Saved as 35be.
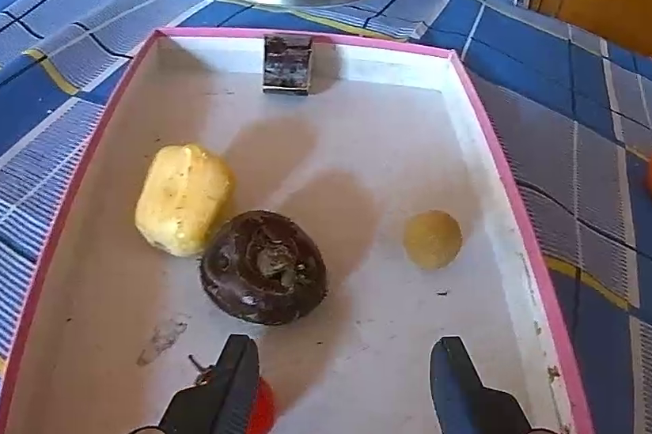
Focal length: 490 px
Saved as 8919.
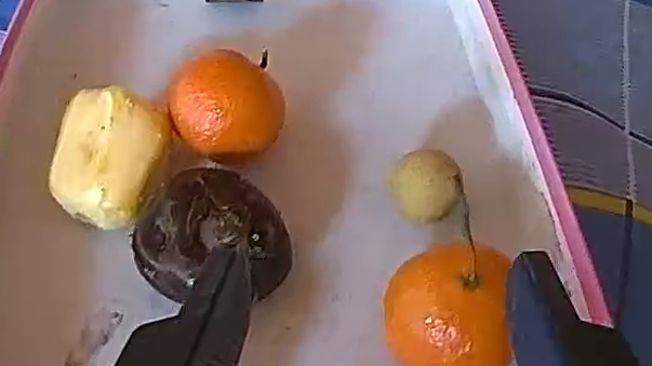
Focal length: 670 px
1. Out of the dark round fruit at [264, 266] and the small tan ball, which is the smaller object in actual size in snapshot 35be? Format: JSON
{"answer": "small tan ball"}
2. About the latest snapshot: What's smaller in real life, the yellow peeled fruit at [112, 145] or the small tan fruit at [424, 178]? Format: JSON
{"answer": "small tan fruit"}
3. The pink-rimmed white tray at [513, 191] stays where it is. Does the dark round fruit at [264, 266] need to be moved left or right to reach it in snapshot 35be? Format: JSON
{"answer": "right"}
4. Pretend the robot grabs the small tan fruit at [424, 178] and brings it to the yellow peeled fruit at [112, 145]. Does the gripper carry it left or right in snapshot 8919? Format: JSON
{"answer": "left"}
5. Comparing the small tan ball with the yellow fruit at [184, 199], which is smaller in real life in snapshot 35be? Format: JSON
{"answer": "small tan ball"}
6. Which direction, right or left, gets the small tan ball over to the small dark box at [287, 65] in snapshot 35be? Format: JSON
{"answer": "left"}
